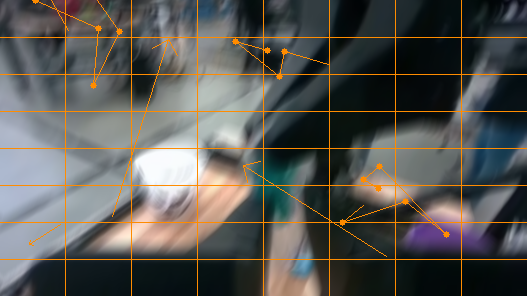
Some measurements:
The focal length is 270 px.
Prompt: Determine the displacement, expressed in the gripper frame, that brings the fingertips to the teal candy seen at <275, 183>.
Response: 6 mm to the left, 13 mm up, 13 mm back

